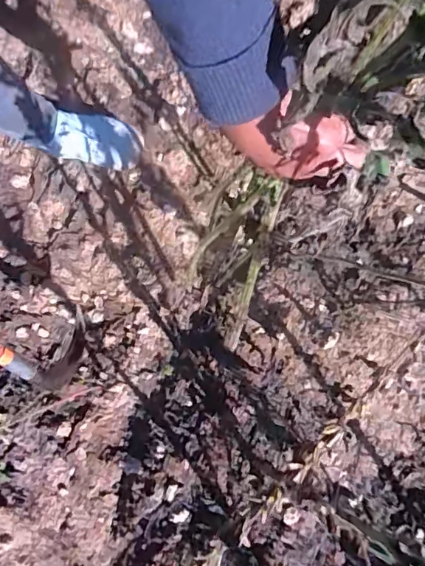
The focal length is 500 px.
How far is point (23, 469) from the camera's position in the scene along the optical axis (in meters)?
0.88

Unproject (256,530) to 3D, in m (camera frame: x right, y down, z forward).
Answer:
(0.075, 0.443, 0.904)

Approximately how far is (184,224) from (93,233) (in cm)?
18.6

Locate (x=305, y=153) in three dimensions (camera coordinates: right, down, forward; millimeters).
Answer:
(70, -98, 391)

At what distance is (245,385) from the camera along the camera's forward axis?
96.0 cm

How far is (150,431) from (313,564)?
36.6 cm

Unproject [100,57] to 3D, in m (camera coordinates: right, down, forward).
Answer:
(-0.242, -0.481, 1.068)

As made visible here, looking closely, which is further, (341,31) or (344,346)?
(344,346)

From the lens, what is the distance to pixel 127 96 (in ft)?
3.48

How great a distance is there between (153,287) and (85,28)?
0.58m

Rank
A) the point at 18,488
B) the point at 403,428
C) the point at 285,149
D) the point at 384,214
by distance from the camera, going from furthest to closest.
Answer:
1. the point at 384,214
2. the point at 403,428
3. the point at 18,488
4. the point at 285,149

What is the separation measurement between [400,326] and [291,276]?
226 mm

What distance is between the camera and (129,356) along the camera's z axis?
0.95 meters

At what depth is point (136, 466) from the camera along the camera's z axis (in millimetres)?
941

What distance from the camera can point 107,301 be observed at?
3.231 feet

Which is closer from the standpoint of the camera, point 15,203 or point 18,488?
point 18,488

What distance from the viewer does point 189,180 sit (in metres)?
1.08

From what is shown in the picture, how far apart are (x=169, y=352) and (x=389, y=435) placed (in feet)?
1.46

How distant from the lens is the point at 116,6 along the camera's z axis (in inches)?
43.72

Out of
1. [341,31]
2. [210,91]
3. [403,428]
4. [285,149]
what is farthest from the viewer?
[403,428]

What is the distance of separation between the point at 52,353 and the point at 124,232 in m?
0.28

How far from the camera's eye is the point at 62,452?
2.948ft

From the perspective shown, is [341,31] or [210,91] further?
[210,91]
